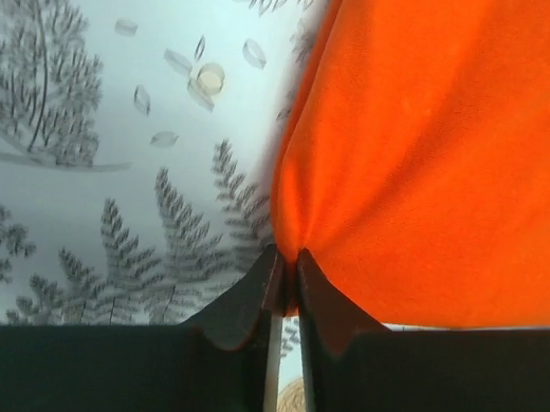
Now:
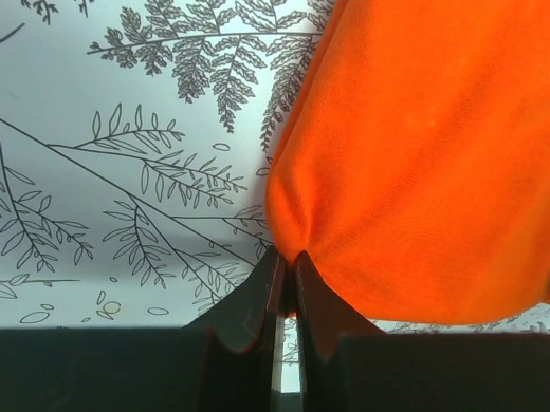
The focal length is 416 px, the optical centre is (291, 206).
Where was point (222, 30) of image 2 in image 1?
[99, 295]
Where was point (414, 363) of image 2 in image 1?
on the gripper
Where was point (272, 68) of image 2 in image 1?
[145, 310]
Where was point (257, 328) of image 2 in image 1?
on the gripper
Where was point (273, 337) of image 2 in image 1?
on the gripper
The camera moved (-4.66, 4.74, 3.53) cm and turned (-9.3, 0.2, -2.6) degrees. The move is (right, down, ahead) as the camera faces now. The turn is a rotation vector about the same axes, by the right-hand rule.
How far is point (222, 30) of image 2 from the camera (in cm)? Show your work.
In image 1: (99, 295)
Lens distortion: small
Corrected for the turn = (99, 295) rotated by (9.3, -0.2, 2.6) degrees = (99, 218)
Disparity in y = 218 - 30 = 188 px
Pixels from centre = 218 - 206 = 12 px
Depth = (focal length * move down - pixels from centre * move ahead) / disparity = (416 * 4.74 - 12 * 3.53) / 188 = (1971.84 - 42.36) / 188 = 1929.48 / 188 = 10.3 cm
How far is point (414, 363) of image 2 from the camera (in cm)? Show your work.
In image 1: it moves with the camera, so can't triangulate
Depth ≈ 3.1 cm
